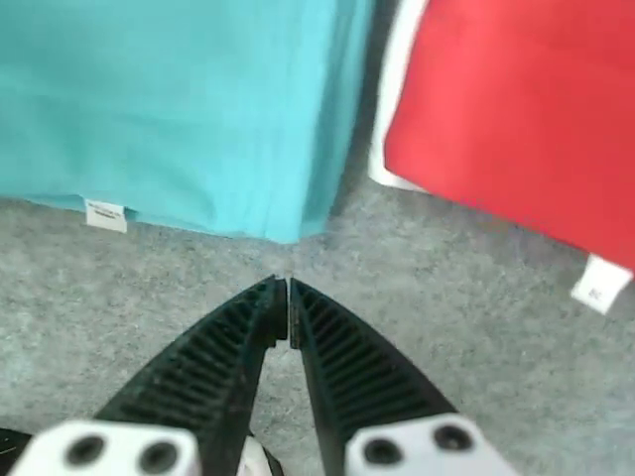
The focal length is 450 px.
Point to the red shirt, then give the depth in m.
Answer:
(516, 119), 0.117 m

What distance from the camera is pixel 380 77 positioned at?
154 millimetres

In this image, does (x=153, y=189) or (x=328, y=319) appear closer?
(x=328, y=319)

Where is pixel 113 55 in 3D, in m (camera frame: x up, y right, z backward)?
(0.057, -0.064, -0.146)

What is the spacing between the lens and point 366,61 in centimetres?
15.3

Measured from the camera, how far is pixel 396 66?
5.62 inches

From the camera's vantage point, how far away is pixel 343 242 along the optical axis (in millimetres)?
181

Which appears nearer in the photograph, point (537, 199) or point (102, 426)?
point (102, 426)

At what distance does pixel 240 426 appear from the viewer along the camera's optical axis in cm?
9.6

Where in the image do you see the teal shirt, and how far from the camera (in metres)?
[179,98], 0.150 metres

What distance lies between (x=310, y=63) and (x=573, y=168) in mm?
80

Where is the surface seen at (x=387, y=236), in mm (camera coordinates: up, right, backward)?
(-1, 30, -179)

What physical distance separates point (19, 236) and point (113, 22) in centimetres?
9.7

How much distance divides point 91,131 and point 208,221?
0.162ft

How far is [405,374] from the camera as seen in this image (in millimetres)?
94

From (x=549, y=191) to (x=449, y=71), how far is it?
43 millimetres

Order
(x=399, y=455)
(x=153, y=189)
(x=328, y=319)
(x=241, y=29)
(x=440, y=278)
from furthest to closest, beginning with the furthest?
(x=440, y=278), (x=153, y=189), (x=241, y=29), (x=328, y=319), (x=399, y=455)

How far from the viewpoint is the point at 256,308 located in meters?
0.11

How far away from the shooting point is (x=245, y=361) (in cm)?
9.8
